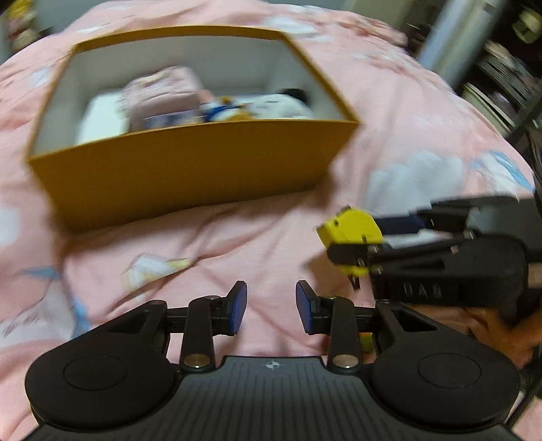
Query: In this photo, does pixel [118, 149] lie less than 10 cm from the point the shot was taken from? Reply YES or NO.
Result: NO
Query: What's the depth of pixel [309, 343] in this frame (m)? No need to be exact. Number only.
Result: 0.21
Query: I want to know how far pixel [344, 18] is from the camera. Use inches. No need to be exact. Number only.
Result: 31
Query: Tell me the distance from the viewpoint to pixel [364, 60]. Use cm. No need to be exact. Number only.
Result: 55
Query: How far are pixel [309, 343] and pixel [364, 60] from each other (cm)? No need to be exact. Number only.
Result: 70
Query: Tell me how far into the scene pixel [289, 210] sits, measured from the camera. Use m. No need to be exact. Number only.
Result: 0.27
